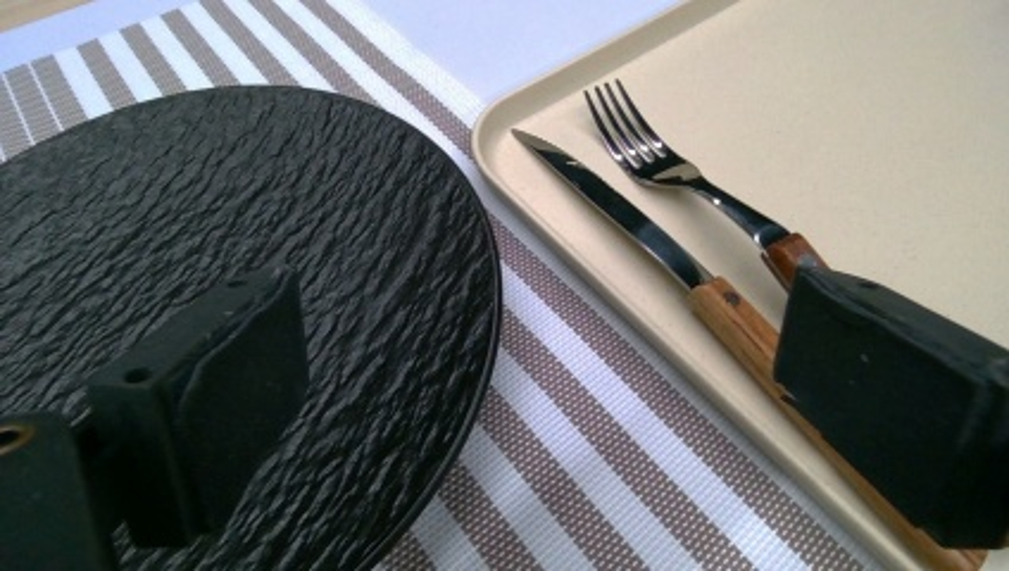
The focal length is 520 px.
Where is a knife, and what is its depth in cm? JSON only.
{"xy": [724, 310], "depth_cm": 16.4}
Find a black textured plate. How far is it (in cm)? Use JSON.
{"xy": [215, 184], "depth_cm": 20.2}
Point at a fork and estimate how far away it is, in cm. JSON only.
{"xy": [657, 167], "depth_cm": 21.0}
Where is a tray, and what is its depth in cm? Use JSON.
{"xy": [829, 101], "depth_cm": 23.7}
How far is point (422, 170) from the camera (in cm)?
19.3
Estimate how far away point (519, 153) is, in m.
0.220
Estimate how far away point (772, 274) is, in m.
0.187
